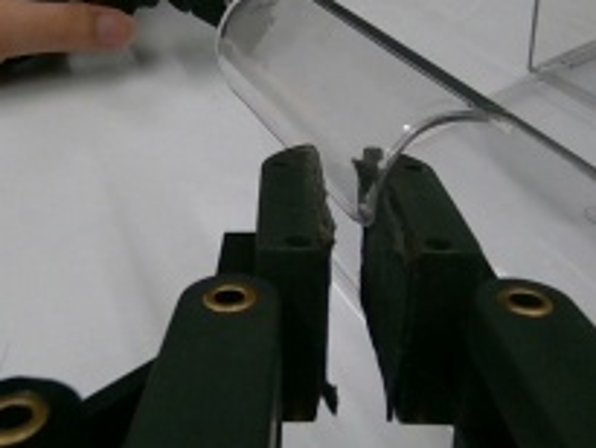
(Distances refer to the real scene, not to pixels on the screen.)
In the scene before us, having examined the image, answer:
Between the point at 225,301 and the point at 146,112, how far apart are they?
0.225 metres

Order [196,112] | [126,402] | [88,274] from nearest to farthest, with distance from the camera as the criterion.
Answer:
[126,402] < [88,274] < [196,112]

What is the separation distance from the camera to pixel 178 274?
0.211 meters

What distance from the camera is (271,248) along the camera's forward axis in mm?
78

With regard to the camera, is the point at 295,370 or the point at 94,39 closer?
the point at 295,370

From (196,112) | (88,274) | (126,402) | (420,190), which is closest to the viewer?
(126,402)

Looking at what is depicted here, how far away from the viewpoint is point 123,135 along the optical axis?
0.273 meters

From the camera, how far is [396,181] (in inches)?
3.67

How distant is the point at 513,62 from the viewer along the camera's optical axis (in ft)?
0.907

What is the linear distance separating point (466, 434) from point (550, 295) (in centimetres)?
2.0

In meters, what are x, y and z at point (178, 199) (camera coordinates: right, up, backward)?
(-0.045, 0.010, -0.238)

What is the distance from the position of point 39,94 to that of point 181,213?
128mm

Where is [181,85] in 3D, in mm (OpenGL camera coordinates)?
(-55, 66, -296)

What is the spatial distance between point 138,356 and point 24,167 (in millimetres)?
119

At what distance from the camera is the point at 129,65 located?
0.316 m

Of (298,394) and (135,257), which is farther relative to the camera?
(135,257)

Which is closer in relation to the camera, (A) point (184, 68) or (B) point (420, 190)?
(B) point (420, 190)

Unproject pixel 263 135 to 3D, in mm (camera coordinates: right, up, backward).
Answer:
(-14, 37, -260)

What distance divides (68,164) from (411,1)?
0.195 meters

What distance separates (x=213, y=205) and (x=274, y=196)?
14.5 centimetres

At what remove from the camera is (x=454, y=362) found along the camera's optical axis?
8.3cm

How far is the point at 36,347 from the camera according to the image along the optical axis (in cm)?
19.7

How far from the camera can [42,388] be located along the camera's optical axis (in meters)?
0.062
